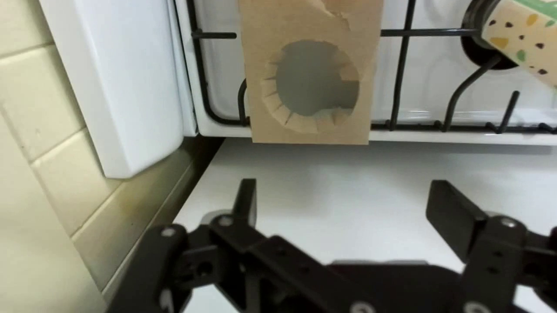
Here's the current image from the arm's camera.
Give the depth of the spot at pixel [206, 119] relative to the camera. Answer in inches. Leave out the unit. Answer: 16.1
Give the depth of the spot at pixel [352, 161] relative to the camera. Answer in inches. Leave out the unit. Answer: 17.8
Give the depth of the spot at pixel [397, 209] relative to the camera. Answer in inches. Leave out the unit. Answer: 14.6
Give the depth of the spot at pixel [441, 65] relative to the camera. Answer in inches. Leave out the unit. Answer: 13.5
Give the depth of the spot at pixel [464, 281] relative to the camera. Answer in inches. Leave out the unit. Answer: 3.0
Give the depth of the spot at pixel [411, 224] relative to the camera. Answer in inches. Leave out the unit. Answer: 13.9
